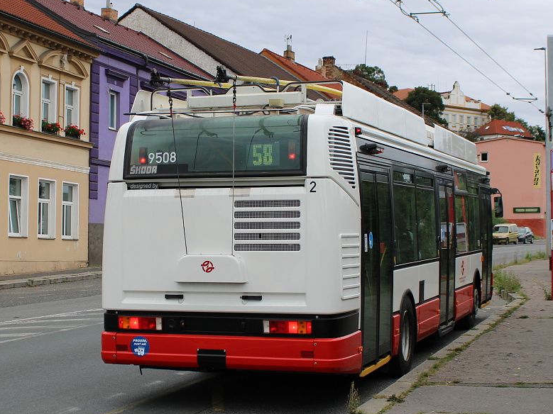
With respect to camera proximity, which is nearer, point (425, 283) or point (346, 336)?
point (346, 336)

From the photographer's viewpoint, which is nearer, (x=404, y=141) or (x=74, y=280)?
(x=404, y=141)

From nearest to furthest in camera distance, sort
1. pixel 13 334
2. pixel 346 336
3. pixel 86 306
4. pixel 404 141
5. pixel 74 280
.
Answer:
pixel 346 336 → pixel 404 141 → pixel 13 334 → pixel 86 306 → pixel 74 280

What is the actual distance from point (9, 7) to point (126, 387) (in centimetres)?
2303

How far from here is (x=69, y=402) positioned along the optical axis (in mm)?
8137

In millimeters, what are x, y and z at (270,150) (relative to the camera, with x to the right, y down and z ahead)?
(-51, -506, 7684)

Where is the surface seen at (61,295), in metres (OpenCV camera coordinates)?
(-5.18, 2.14, 20.65)

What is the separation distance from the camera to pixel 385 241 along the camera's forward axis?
8951mm

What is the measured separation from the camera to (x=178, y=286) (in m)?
7.73

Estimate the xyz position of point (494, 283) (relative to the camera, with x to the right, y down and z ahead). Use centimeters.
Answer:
(590, 208, 2340)

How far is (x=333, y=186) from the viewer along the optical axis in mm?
7583

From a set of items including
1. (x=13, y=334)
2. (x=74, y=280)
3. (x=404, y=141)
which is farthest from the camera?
(x=74, y=280)

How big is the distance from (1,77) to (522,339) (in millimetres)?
20705

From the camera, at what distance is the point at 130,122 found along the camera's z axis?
27.5 feet

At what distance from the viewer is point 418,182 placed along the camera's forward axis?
10630 mm

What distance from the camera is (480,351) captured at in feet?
37.0

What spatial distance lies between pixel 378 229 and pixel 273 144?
65.2 inches

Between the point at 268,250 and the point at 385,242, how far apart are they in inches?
73.8

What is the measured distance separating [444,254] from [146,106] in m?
5.24

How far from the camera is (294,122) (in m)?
7.72

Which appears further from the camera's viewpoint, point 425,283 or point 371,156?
point 425,283

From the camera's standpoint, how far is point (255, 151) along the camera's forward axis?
7.74 metres

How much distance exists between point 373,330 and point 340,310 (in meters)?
1.10
